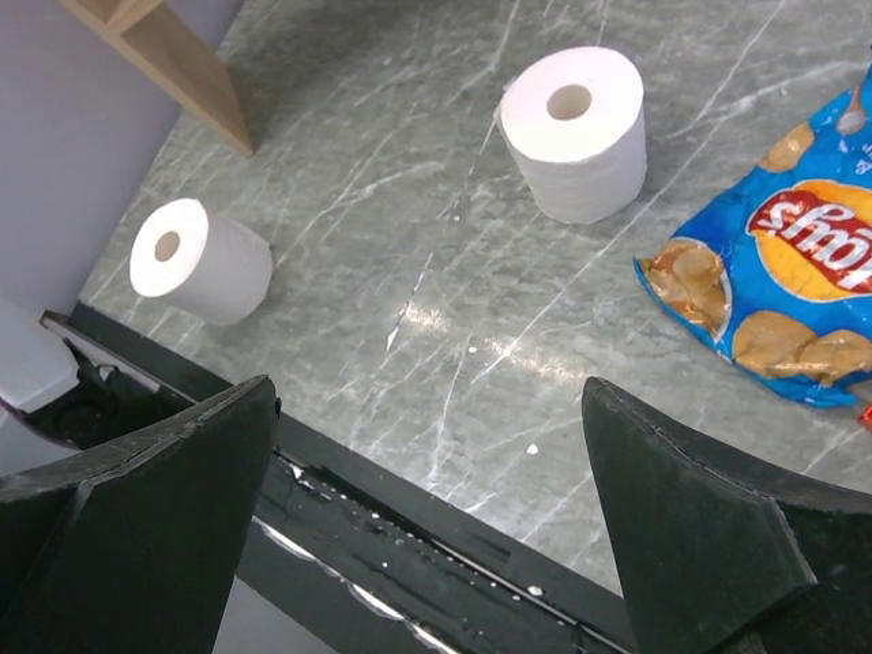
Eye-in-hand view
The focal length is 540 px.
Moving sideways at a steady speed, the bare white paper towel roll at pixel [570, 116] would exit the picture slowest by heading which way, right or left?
Left
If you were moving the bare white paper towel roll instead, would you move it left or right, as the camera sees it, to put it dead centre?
Left
